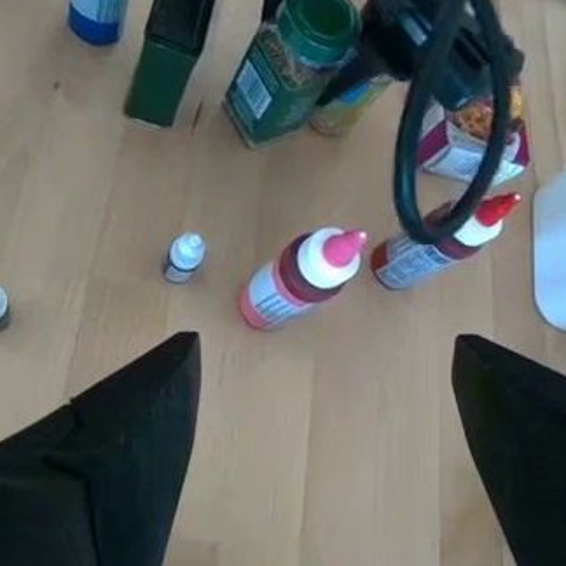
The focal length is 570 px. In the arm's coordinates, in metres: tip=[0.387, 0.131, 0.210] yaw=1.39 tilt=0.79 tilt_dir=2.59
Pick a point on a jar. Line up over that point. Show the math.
Jar: pixel (301, 49)
Spot straight below the gripper: (159, 435)
Gap right in the picture ≈ 0.045 m
Gap up in the picture ≈ 0.193 m
Picture right, in the arm's axes = (cos(yaw), sin(yaw)) = (cos(1.39), sin(1.39)) = (0.180, 0.984)
Picture up, in the arm's axes = (-sin(yaw), cos(yaw)) = (-0.984, 0.180)
Move = gap right × picture right + gap up × picture up = 0.045 × (0.180, 0.984) + 0.193 × (-0.984, 0.180) = (-0.182, 0.079) m
Target = tip + move = (0.387, 0.131) + (-0.182, 0.079) = (0.205, 0.210) m
Distance to move = √((-0.182)² + 0.079²) = 0.198 m
Lined up before the move (within 0.02 m)? 0.198 ≥ 0.02, so no
